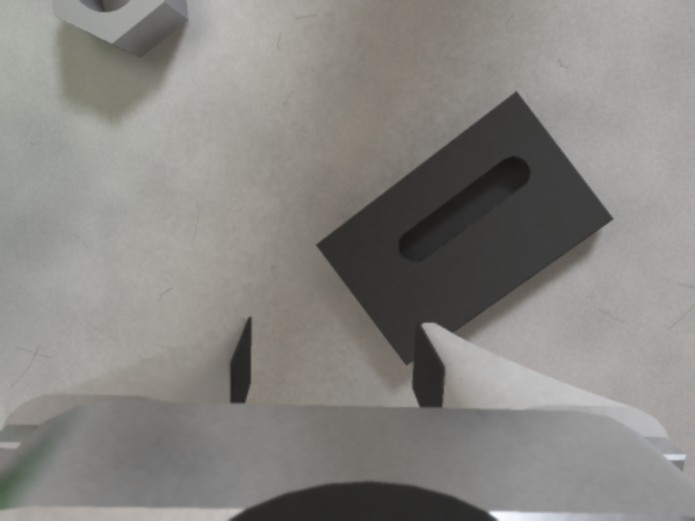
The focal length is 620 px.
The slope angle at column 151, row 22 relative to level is 89 deg.
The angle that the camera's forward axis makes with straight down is 9 deg.
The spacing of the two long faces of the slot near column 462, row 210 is 0.9 cm.
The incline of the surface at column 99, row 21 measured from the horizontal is 0 deg.
